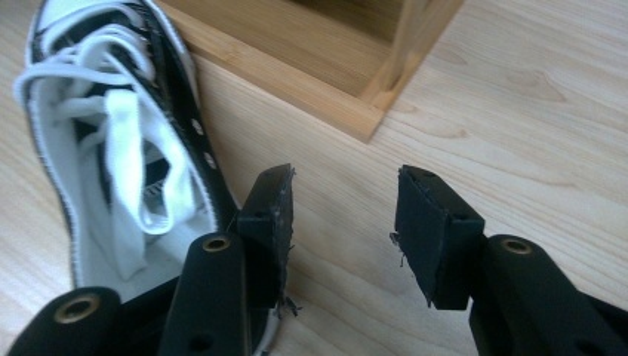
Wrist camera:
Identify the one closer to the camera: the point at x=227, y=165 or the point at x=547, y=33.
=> The point at x=227, y=165, I think.
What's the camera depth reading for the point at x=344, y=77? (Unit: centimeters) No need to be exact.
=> The point at x=344, y=77 sits about 21cm away.
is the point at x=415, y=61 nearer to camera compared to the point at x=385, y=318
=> nope
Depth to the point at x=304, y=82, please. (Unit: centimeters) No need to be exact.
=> It's roughly 20cm from the lens.
